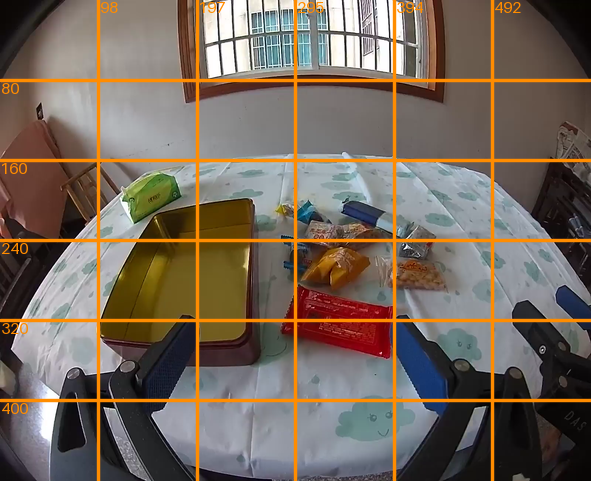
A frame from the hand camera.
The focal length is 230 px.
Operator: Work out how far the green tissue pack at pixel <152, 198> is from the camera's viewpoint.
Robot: 416 mm
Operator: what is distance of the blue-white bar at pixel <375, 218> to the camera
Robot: 329 mm
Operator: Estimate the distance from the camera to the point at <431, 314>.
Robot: 223 mm
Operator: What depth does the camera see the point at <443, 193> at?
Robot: 450 mm
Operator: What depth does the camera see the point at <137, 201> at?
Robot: 398 mm
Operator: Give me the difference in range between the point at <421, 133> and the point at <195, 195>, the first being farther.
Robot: 623 mm
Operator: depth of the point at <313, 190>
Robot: 456 mm
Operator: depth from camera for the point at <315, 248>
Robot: 296 mm
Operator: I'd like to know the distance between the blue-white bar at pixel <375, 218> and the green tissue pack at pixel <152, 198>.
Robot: 448 mm
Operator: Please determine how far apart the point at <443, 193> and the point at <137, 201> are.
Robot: 700 mm
